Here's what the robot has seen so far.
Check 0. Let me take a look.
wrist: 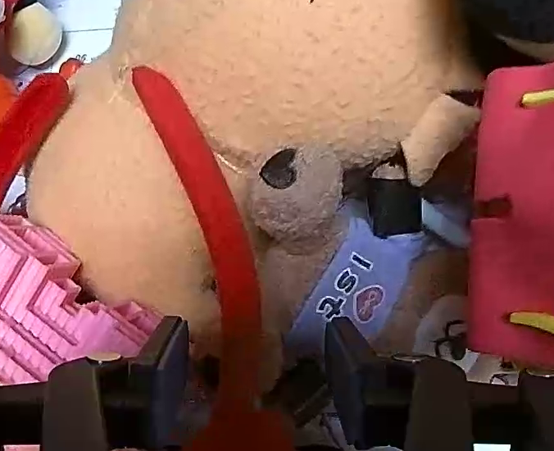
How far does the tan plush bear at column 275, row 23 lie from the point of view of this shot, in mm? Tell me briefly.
173 millimeters from the camera.
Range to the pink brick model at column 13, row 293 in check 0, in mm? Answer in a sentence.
The pink brick model at column 13, row 293 in check 0 sits about 165 millimeters away.
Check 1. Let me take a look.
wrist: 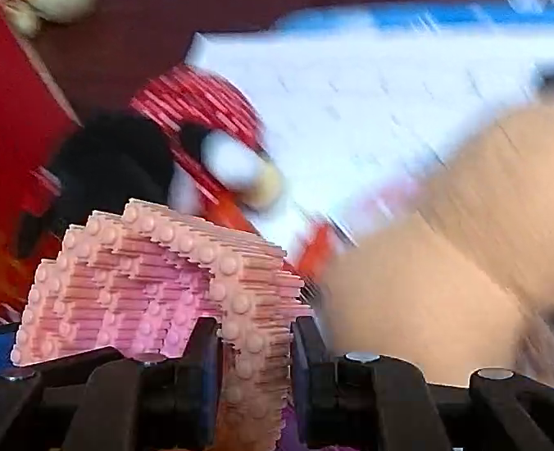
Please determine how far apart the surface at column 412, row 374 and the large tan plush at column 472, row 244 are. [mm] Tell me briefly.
Straight line: 192 millimeters.
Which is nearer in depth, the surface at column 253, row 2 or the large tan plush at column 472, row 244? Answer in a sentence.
The closer one is the large tan plush at column 472, row 244.
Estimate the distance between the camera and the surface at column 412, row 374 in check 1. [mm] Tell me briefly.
Somewhere near 96 millimeters.
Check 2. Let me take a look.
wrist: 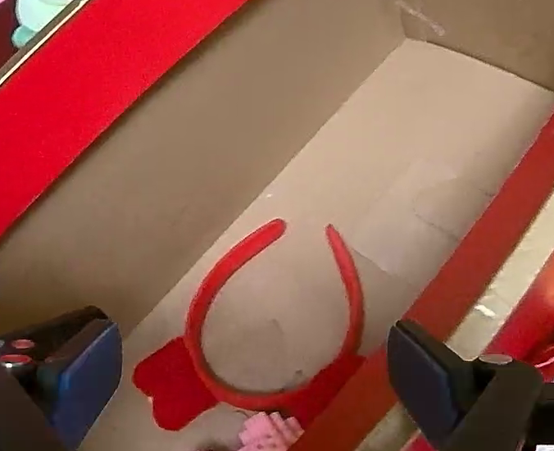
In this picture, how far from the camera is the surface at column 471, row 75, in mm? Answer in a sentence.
It's about 494 millimeters away.
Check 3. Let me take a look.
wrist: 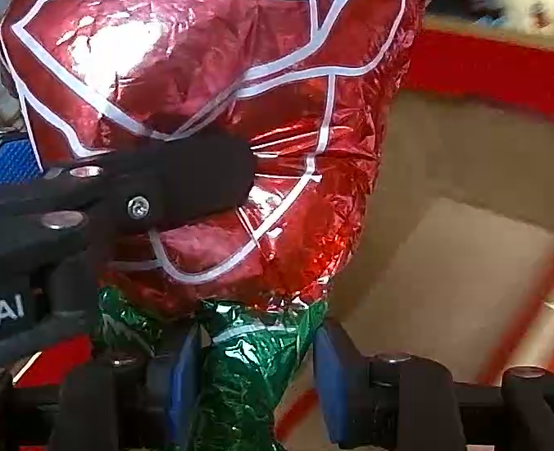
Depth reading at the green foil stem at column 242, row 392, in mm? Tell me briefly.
Looks like 133 millimeters.
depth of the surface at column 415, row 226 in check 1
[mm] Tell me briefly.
301 millimeters from the camera.
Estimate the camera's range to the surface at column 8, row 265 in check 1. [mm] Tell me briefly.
Estimated at 452 millimeters.
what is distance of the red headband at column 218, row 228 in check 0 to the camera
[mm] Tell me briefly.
About 166 millimeters from the camera.
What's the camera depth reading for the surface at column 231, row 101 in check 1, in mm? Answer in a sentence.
Its depth is about 426 millimeters.
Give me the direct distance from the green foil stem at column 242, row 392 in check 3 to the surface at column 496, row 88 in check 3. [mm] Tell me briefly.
roughly 351 millimeters
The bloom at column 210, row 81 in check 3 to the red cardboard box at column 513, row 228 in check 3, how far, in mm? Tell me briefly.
Around 473 millimeters.
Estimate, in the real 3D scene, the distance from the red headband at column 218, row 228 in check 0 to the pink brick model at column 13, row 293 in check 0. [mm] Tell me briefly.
approx 63 millimeters
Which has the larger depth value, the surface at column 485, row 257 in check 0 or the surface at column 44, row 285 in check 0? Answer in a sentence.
The surface at column 44, row 285 in check 0 lies farther out.
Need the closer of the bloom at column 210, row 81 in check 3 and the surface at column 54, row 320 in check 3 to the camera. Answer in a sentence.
The surface at column 54, row 320 in check 3 is in front.
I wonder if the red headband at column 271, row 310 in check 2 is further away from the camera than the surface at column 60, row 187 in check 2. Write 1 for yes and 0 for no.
1
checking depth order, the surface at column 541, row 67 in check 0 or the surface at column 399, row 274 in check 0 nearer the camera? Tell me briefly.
Looks like the surface at column 541, row 67 in check 0.
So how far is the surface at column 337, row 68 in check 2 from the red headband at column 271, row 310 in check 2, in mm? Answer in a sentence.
That's roughly 205 millimeters.
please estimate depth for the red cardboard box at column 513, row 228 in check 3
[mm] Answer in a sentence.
The camera is 548 millimeters from the red cardboard box at column 513, row 228 in check 3.
